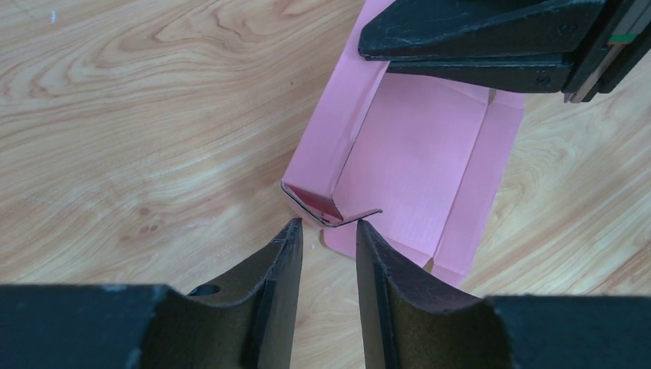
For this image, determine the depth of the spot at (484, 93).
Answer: Approximately 245 millimeters.
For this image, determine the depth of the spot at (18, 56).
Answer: Approximately 192 millimeters.
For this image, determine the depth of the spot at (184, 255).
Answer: Approximately 201 millimeters.
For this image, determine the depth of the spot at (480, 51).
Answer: Approximately 121 millimeters.
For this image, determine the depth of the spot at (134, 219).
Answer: Approximately 197 millimeters.
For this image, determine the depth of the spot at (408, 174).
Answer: Approximately 231 millimeters.
